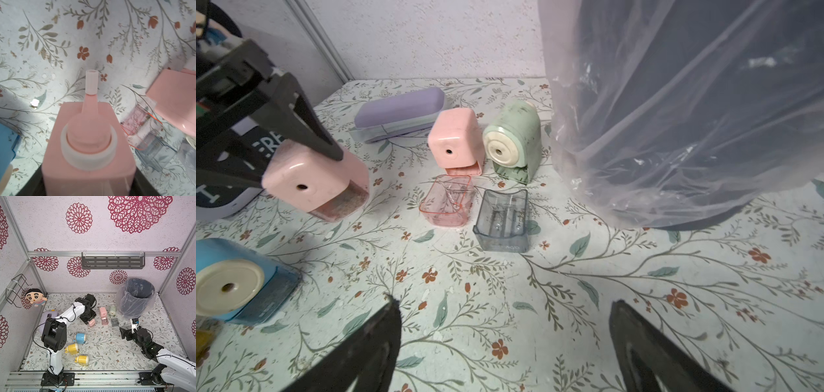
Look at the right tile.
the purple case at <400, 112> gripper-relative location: Left by 20.3 centimeters, up by 3.0 centimeters and forward by 36.5 centimeters.
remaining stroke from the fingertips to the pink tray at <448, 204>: 20.8 centimeters.
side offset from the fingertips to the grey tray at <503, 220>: Left by 0.6 centimeters.
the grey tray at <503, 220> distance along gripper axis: 17.1 centimeters.
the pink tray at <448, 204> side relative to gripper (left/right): Left.
